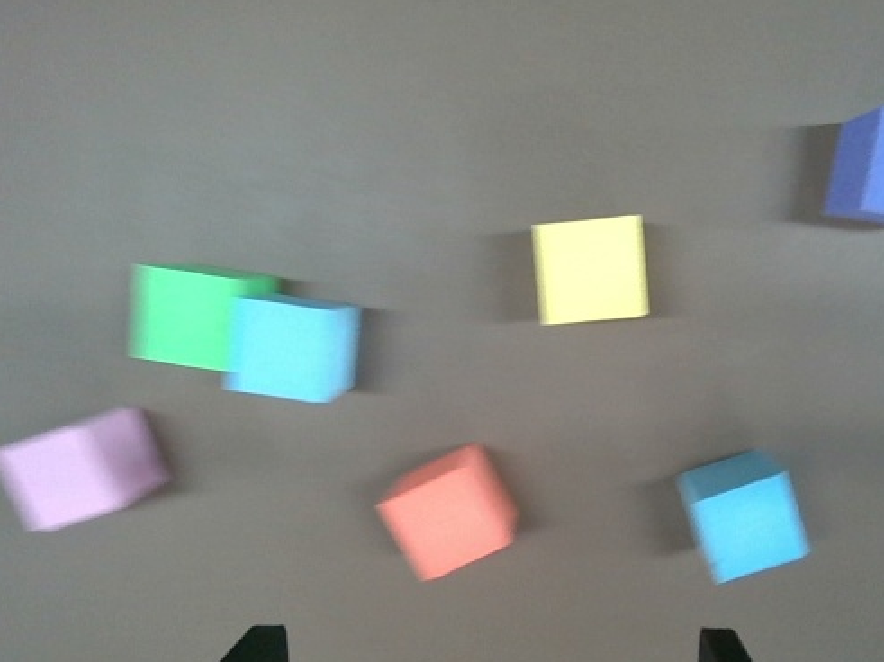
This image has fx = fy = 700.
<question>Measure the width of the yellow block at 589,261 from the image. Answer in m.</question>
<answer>Around 0.07 metres</answer>
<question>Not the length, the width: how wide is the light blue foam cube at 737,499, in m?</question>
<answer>Around 0.07 metres</answer>
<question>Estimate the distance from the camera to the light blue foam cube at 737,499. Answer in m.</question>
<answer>Around 0.45 metres</answer>
